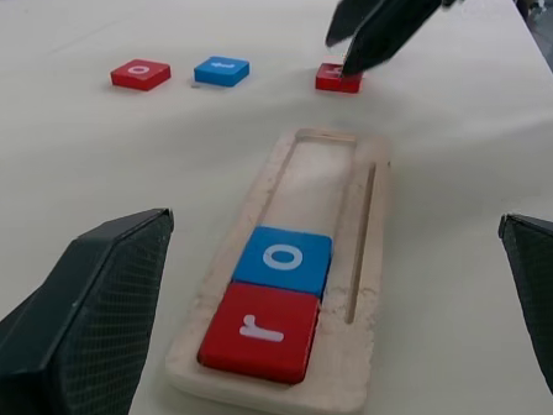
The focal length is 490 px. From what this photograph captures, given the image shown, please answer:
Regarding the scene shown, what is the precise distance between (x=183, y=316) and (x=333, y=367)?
56mm

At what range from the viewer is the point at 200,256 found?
200 millimetres

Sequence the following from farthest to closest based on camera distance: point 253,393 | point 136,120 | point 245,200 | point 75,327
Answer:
point 136,120 → point 245,200 → point 253,393 → point 75,327

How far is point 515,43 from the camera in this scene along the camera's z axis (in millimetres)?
453

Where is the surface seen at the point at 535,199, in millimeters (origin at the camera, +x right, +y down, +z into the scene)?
(133, -4, 241)

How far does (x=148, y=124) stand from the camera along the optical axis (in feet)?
0.995

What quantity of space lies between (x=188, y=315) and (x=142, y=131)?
0.515 feet

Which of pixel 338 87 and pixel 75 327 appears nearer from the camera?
pixel 75 327

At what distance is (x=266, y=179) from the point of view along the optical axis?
0.245 m

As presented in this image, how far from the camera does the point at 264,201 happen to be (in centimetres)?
22.9

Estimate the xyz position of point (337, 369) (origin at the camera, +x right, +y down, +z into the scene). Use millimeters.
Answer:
(19, 51, 153)

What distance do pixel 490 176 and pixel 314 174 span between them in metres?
0.097

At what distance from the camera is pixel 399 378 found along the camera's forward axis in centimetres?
15.5

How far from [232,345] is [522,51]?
1.371 ft

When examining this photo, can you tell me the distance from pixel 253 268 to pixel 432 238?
82 millimetres

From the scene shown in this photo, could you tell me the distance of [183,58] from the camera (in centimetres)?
40.2

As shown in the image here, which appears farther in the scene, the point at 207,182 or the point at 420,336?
the point at 207,182

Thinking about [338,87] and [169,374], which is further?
[338,87]

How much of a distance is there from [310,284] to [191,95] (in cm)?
20.7

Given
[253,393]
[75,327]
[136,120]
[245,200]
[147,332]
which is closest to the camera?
[75,327]

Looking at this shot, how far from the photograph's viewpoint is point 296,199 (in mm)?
233

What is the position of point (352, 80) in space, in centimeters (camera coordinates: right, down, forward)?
(5.5, -9.1, 34.6)

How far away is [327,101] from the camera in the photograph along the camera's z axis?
336mm
